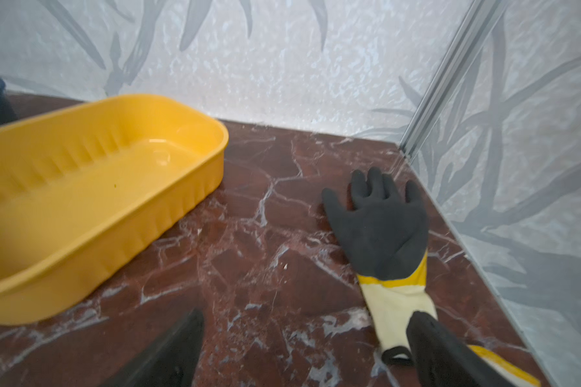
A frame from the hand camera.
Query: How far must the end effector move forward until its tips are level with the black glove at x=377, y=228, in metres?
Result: 0.154
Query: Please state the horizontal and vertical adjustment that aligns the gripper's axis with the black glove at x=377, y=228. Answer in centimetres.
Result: 8.5 right, 6.1 down
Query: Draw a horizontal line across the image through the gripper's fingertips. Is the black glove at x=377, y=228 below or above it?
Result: above
